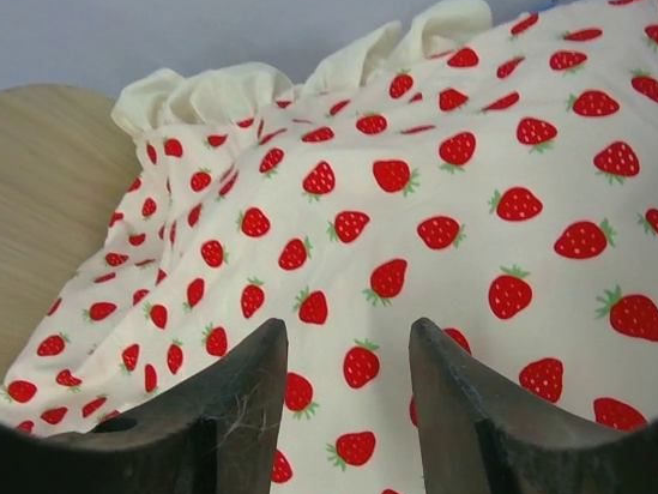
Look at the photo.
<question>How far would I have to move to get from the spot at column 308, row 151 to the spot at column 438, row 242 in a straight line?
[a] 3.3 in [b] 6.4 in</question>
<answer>a</answer>
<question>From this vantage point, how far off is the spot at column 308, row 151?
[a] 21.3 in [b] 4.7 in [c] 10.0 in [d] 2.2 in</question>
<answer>c</answer>
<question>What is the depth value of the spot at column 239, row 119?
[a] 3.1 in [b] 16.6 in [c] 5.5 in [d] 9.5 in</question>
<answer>b</answer>
